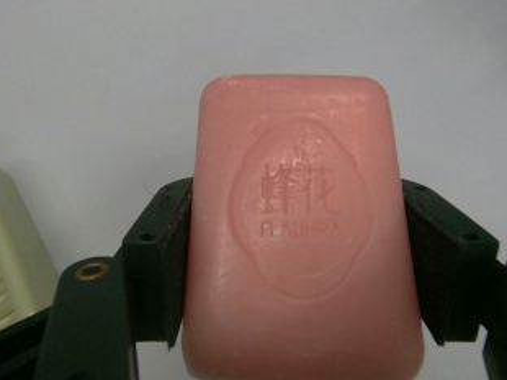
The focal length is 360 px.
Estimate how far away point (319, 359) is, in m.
0.066
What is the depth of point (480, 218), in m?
0.182
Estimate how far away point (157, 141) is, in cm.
20.2
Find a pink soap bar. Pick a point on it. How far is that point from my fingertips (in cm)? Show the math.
Where the fingertips would meet: at (283, 207), depth ≈ 11.4 cm
Pink soap bar: at (303, 312), depth ≈ 6.7 cm
Ahead = object depth - fingertip depth = 6.7 - 11.4 = -4.7 cm
Right of the fingertips ≈ 0.0 cm
Down from the fingertips ≈ 1.7 cm
Straight-line distance = √(ahead² + right² + down²) = √((-4.7)² + 0.0² + 1.7²) = 5.0 cm
